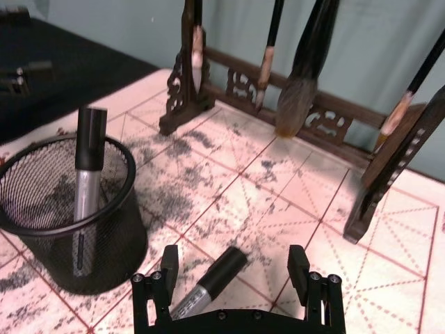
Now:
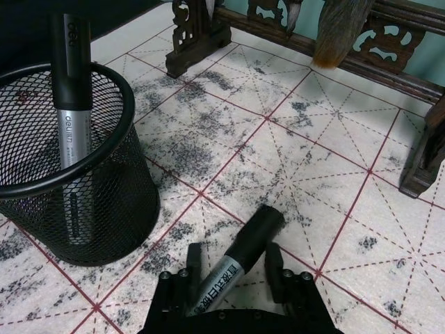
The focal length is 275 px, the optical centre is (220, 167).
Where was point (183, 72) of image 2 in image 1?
[173, 130]
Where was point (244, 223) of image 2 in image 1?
[215, 260]
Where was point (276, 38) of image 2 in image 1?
[248, 111]
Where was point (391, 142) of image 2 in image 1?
[340, 196]
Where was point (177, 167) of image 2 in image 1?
[164, 213]
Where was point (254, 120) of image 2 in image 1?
[229, 175]
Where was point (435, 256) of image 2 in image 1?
[367, 291]
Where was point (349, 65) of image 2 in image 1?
[303, 136]
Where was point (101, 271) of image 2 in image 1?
[95, 300]
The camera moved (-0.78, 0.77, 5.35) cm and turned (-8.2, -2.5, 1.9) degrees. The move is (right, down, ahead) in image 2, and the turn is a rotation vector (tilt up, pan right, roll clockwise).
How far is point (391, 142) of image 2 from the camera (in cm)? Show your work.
Match in image 1: (340, 196)
Lens distortion: small
Without the rotation = (340, 196) rotated by (8.2, 2.5, -1.9) degrees = (354, 152)
Disparity in x = 354 − 391 = -37 px
Pixels from centre = 354 − 220 = 134 px
Depth = (focal length × move right − pixels from centre × move ahead) / disparity = (275 × (-0.78) − 134 × 5.35) / (-37) = (-214.5 − 716.9) / (-37) = -931.4 / (-37) = 25.2 cm
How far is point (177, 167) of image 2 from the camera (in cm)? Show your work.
Match in image 1: (164, 213)
Lens distortion: small
Without the rotation = (164, 213) rotated by (8.2, 2.5, -1.9) degrees = (178, 175)
Disparity in y = 175 − 167 = 8 px, too small to triangulate
Estimated depth ≈ 22.8 cm
